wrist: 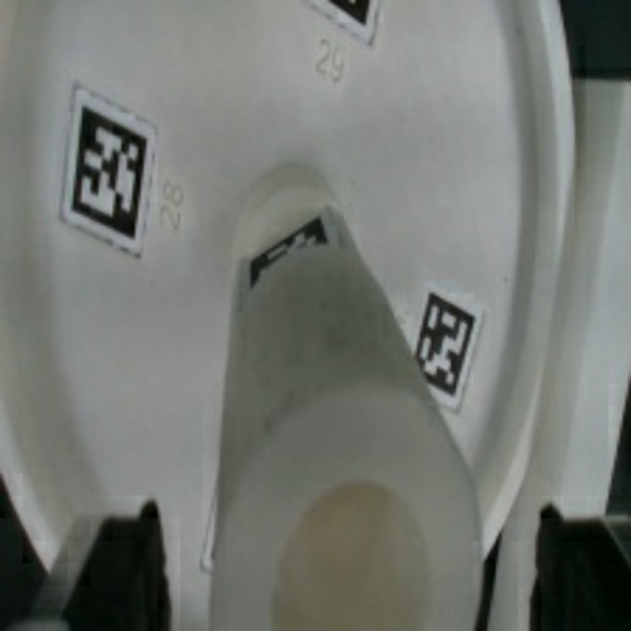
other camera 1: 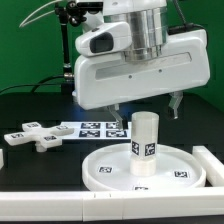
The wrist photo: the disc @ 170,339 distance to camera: 16.0 cm
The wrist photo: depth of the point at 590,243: 15.6 cm
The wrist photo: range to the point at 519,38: 15.7 cm
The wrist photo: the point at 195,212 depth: 15.4 cm
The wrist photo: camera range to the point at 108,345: 15.7 cm
